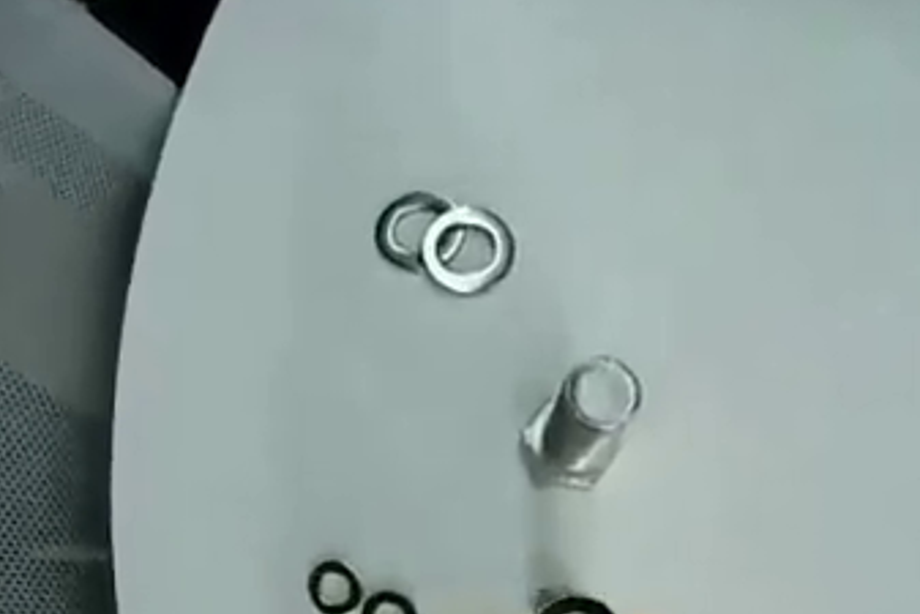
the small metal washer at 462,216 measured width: 3.7 centimeters.
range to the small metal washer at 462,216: 22.6 centimeters.
